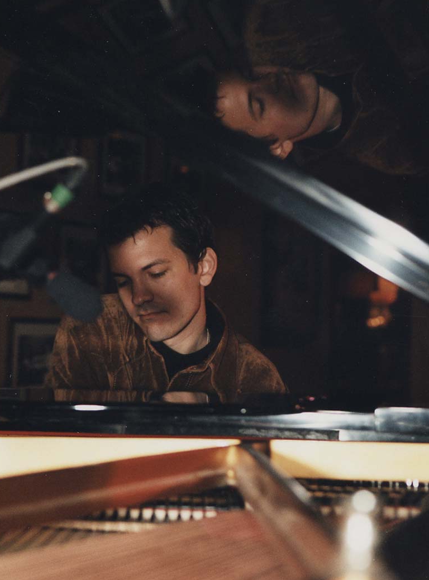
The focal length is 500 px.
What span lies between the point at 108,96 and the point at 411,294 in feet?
2.89

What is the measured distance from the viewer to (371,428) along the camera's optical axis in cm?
112

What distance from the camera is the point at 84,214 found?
4.07ft

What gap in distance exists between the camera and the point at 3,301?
1.27m

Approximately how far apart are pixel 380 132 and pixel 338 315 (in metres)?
0.47

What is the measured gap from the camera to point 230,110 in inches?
48.7

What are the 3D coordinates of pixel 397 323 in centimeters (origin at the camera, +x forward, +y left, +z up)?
(121, -44, -8)

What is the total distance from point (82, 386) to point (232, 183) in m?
0.62

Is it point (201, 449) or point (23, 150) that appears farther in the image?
point (23, 150)

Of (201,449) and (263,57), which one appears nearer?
(201,449)

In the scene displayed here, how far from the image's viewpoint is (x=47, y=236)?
1240 millimetres

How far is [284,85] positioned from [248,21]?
178 mm

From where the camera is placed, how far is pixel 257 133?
1.24 metres

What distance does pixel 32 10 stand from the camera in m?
1.24

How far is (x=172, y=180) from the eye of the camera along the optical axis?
1.24 meters

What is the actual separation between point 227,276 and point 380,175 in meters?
0.45

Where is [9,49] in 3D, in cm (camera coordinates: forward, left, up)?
(126, 52, 61)

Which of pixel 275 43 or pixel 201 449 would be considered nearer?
pixel 201 449

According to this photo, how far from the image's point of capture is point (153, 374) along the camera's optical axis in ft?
4.07

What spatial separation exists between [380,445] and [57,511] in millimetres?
704

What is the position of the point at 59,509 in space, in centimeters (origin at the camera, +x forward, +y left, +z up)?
(85, 27, -38)
